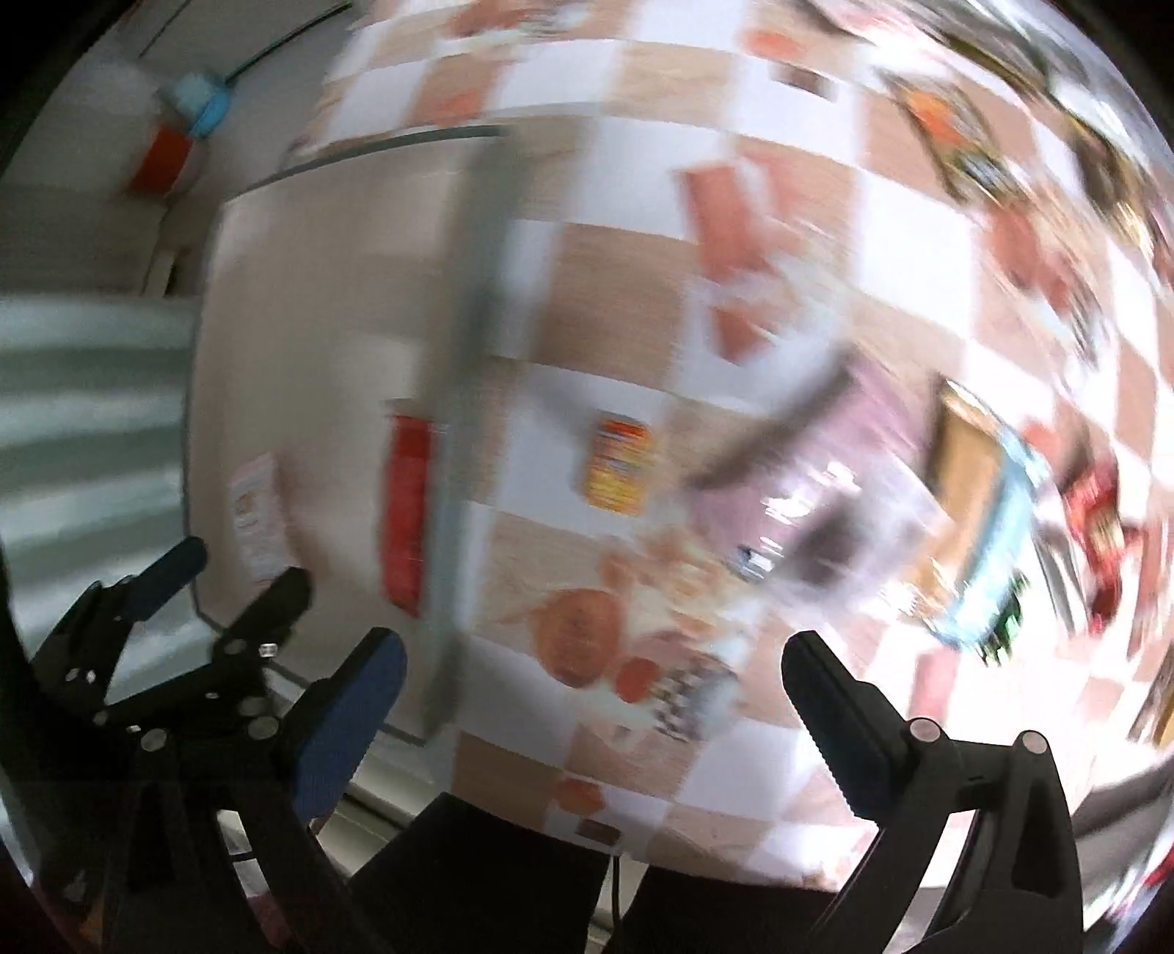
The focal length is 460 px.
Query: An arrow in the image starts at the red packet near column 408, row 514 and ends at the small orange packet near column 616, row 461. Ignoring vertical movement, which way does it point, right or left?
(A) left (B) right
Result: B
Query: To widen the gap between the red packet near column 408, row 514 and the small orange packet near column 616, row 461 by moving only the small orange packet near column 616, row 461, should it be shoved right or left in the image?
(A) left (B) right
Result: B
